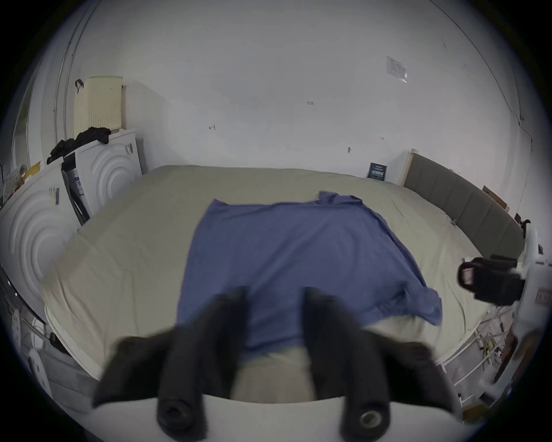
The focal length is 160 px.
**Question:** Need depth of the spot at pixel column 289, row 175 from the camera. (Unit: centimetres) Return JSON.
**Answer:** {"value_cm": 90.7}

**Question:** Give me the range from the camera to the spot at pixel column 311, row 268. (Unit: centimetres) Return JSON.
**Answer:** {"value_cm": 37.4}

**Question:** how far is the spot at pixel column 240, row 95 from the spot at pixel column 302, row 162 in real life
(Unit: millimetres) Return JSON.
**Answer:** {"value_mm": 628}

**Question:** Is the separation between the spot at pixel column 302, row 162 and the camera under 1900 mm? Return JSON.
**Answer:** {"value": true}

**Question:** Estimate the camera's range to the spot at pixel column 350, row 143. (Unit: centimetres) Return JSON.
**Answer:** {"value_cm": 102.0}

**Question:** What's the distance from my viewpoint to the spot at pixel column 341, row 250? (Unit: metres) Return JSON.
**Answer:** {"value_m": 0.431}

